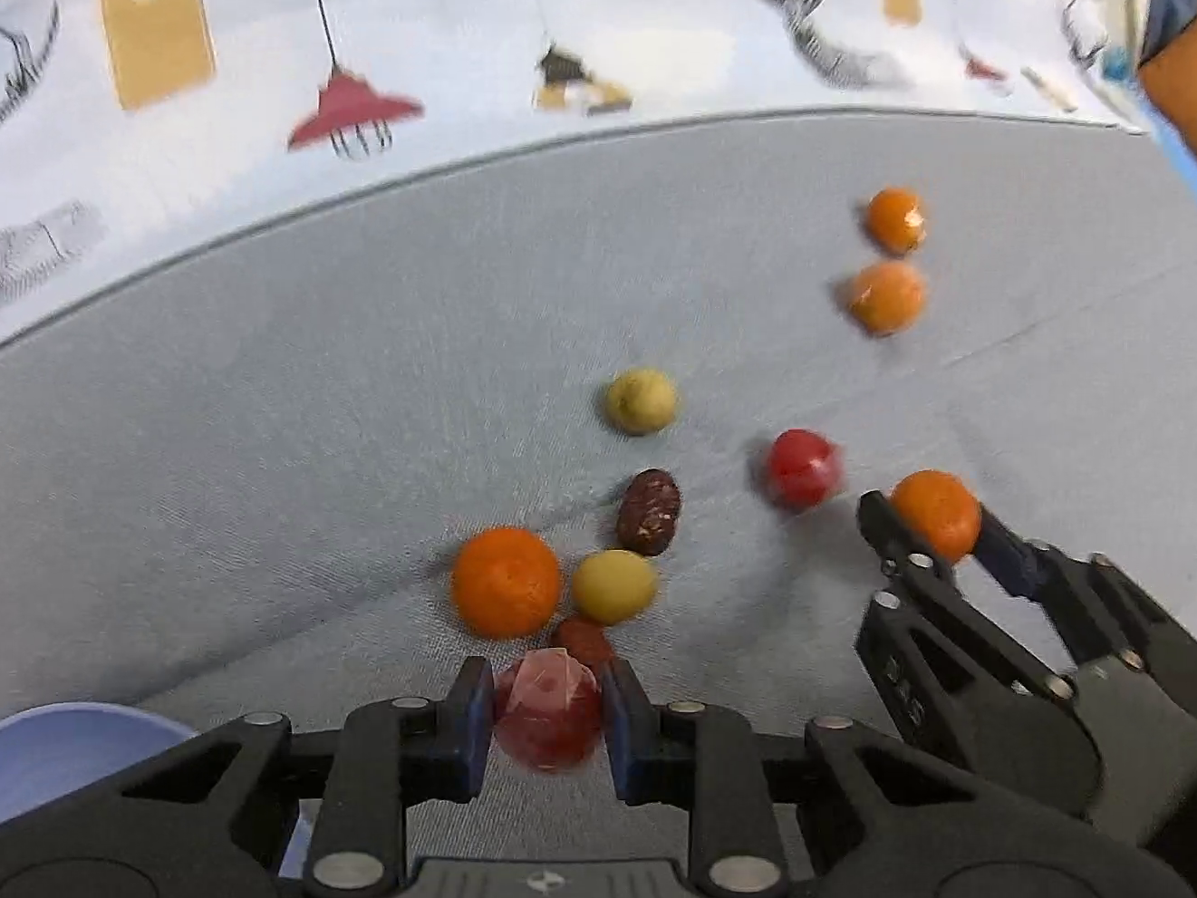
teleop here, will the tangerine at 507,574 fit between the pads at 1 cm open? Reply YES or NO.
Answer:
NO
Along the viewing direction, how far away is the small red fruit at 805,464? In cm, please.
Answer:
around 24.3 cm
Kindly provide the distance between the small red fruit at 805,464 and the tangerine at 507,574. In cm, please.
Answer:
around 12.1 cm
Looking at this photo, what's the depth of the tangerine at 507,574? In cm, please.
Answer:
around 21.0 cm
